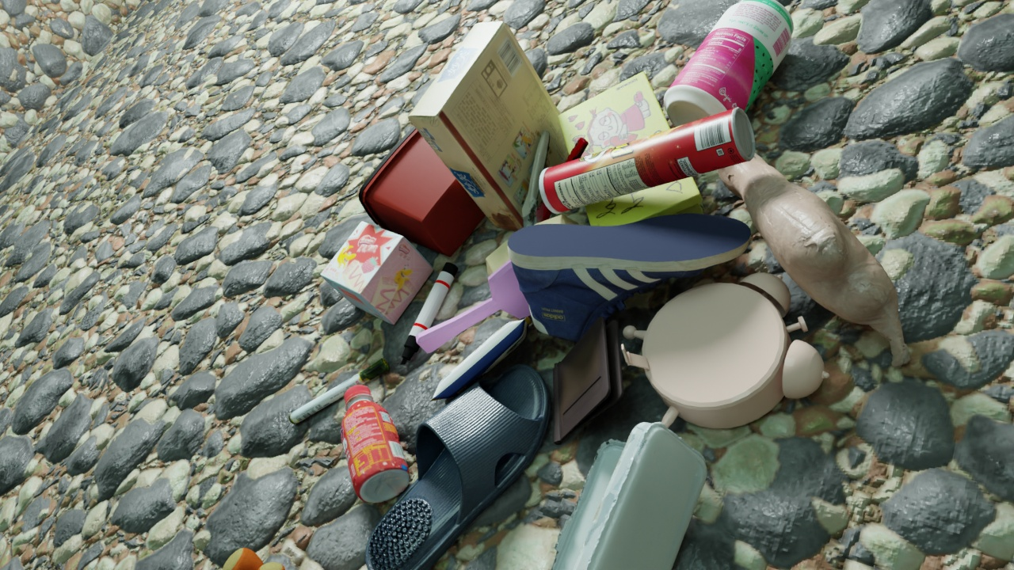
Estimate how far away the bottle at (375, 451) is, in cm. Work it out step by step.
Opposite edges: (351, 386), (387, 501)
True size across the view ≈ 13.5 cm
Size in the image = √((387 - 351)² + (501 - 386)²) = 121 px
Focal length ≈ 730 px
Distance = focal length · true size / size in the image = 730 · 13.5 / 121 = 81.4 cm
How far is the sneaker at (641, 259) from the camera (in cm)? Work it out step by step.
Opposite edges: (511, 265), (747, 246)
True size across the view ≈ 24.0 cm
Size in the image = √((747 - 511)² + (265 - 246)²) = 237 px
Distance = focal length · true size / size in the image = 730 · 24.0 / 237 = 73.9 cm
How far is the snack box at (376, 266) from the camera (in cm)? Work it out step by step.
Opposite edges: (343, 244), (414, 297)
True size across the view ≈ 11.7 cm
Size in the image = √((414 - 343)² + (297 - 244)²) = 89 px
Distance = focal length · true size / size in the image = 730 · 11.7 / 89 = 96.0 cm
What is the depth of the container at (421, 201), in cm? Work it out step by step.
Opposite edges: (382, 162), (463, 243)
True size across the view ≈ 15.6 cm
Size in the image = √((463 - 382)² + (243 - 162)²) = 115 px
Distance = focal length · true size / size in the image = 730 · 15.6 / 115 = 99.0 cm
